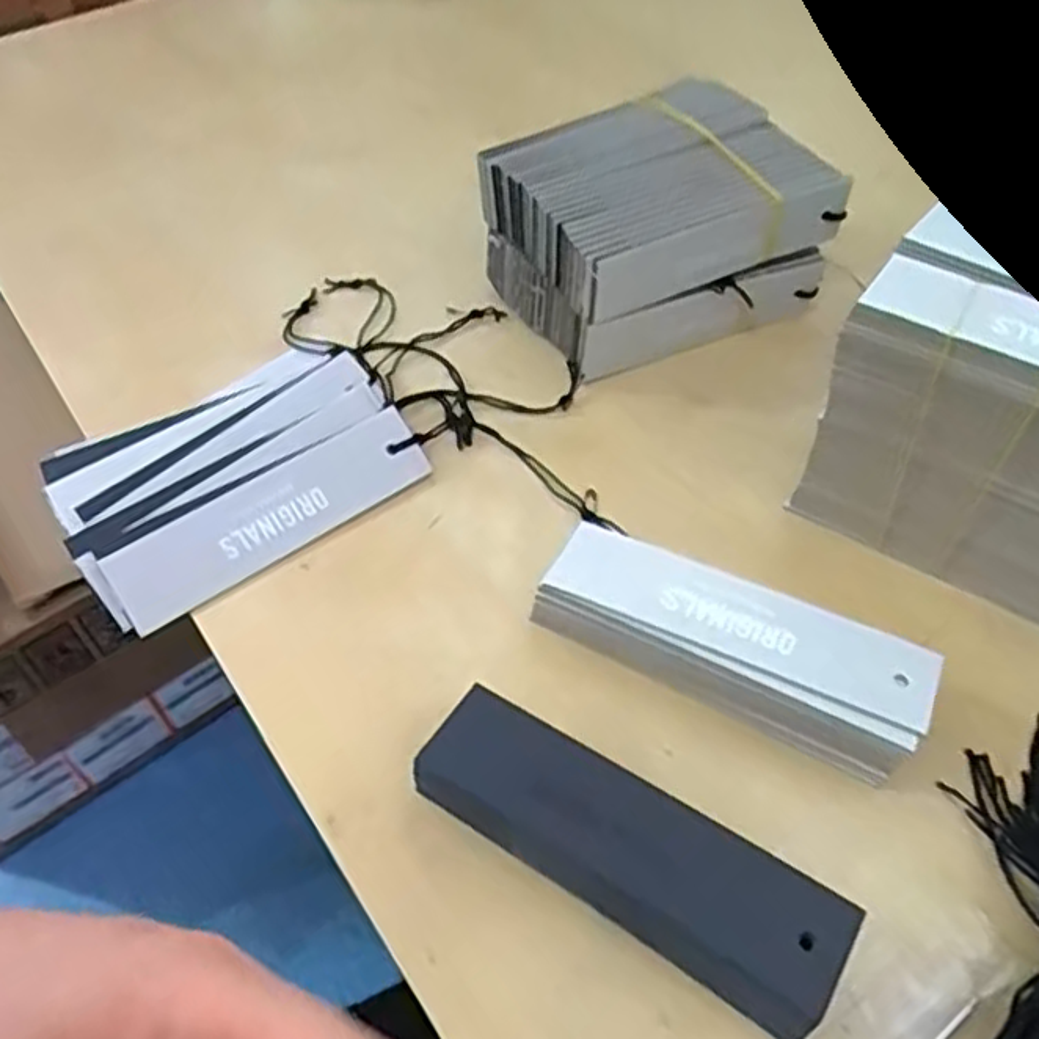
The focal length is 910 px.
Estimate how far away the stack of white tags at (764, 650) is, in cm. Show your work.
Edges: (545, 572), (928, 725)
Real span ≈ 13.9 cm
Span in pixels = √((928 - 545)² + (725 - 572)²) = 412 px
Depth = focal length × real span / span in pixels = 910 × 13.9 / 412 = 30.7 cm
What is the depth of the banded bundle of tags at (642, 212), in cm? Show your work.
Edges: (499, 298), (845, 174)
Real span ≈ 17.0 cm
Span in pixels = √((845 - 499)² + (298 - 174)²) = 368 px
Depth = focal length × real span / span in pixels = 910 × 17.0 / 368 = 42.0 cm
